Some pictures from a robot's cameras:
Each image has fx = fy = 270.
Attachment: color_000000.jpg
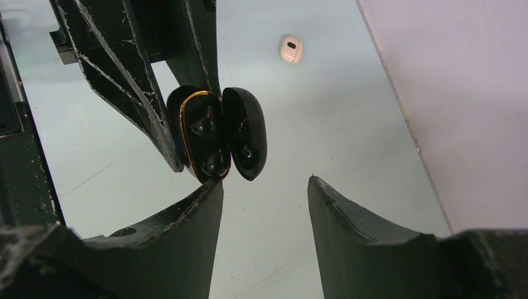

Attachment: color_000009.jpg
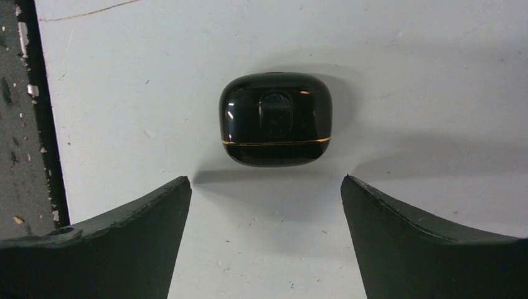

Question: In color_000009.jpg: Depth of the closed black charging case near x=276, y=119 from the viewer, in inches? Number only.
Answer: 4.5

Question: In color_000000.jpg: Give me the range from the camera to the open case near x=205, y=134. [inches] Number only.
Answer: 5.1

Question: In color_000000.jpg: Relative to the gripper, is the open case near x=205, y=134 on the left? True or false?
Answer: true

